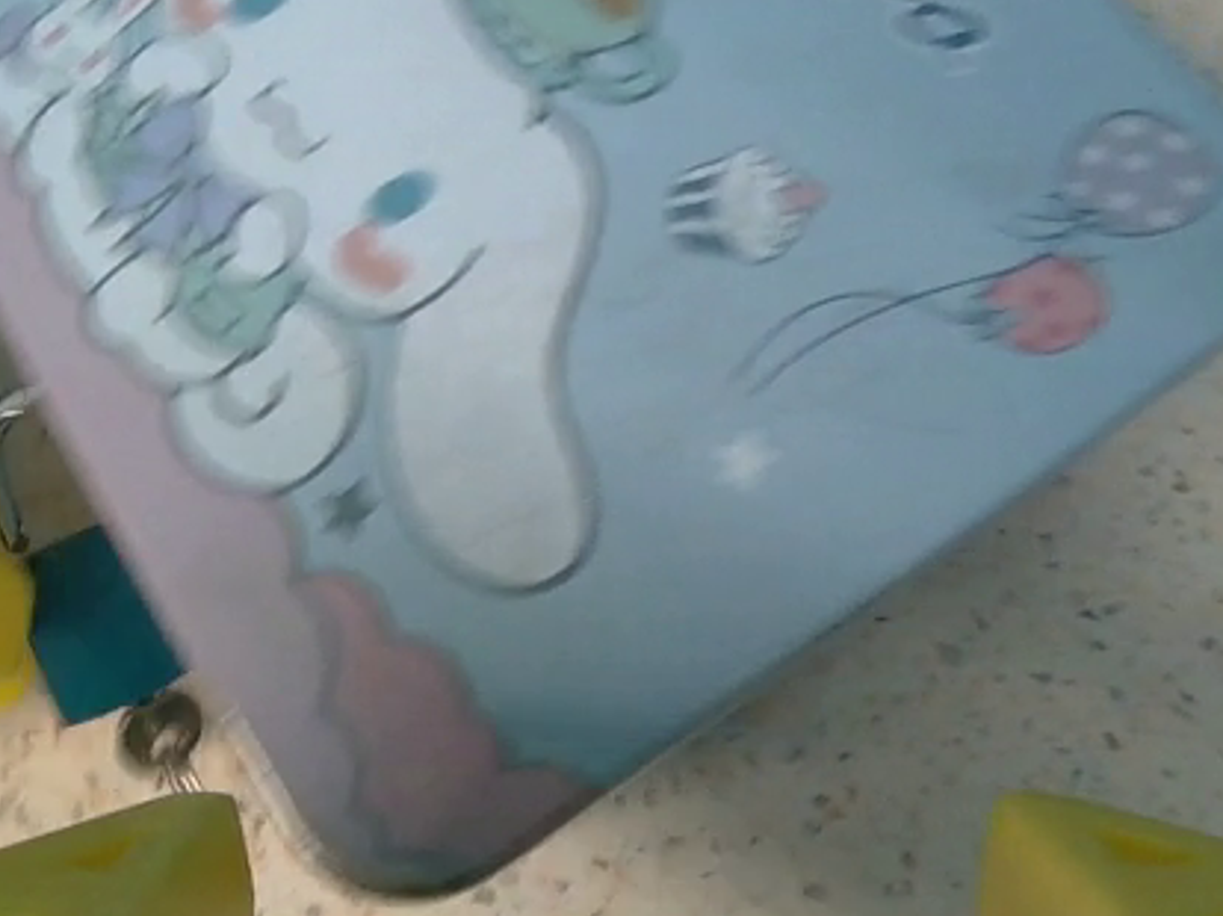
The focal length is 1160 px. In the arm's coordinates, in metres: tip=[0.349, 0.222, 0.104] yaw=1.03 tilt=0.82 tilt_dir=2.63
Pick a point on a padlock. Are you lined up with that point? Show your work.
Padlock: pixel (101, 654)
Spot straight below the gripper: (633, 852)
Gap right in the picture ≈ -0.070 m
Gap up in the picture ≈ 0.025 m
Picture right, in the arm's axes = (cos(yaw), sin(yaw)) = (cos(1.03), sin(1.03)) = (0.515, 0.857)
Picture up, in the arm's axes = (-sin(yaw), cos(yaw)) = (-0.857, 0.515)
Move = gap right × picture right + gap up × picture up = -0.070 × (0.515, 0.857) + 0.025 × (-0.857, 0.515) = (-0.057, -0.047) m
Target = tip + move = (0.349, 0.222) + (-0.057, -0.047) = (0.292, 0.175) m
Length of the move = √((-0.057)² + (-0.047)²) = 0.074 m
Lined up (within 0.02 m)? 0.074 ≥ 0.02, so no
